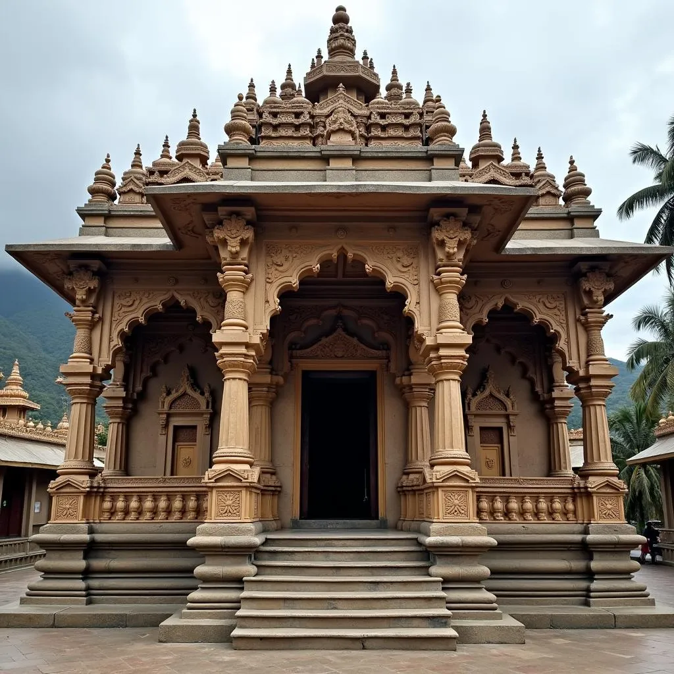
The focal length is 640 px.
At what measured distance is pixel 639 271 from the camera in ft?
33.2

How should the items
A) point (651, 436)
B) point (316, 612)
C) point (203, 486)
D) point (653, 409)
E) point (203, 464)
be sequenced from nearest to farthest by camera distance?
point (316, 612)
point (203, 486)
point (203, 464)
point (653, 409)
point (651, 436)

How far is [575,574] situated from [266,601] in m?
4.59

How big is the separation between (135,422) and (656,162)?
79.6ft

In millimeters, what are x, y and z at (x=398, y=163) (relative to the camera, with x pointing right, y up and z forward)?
(884, 2491, 9227)

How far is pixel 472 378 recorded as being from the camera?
11.8m

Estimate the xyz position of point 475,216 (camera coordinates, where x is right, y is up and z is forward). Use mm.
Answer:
(1867, 1627, 8656)

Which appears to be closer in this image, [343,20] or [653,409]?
[343,20]

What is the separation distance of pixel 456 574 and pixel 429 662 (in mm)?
1428

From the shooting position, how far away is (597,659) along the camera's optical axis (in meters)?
6.42

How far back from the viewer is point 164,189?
810cm

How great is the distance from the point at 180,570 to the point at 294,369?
12.2 feet

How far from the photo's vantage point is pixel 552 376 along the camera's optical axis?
11.6 meters

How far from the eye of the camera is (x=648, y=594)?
29.1 ft

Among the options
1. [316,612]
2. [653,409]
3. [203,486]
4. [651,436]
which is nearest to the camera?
[316,612]

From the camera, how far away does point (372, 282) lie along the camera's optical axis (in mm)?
11023

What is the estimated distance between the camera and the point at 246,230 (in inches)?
332

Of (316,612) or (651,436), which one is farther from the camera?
(651,436)

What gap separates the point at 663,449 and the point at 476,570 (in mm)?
14428

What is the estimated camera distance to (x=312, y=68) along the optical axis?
12656 mm

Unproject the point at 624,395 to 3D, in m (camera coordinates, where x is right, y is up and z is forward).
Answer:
(34.93, -7.15, 77.94)

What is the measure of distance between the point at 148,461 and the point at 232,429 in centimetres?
437

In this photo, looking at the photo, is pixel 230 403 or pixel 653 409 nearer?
pixel 230 403
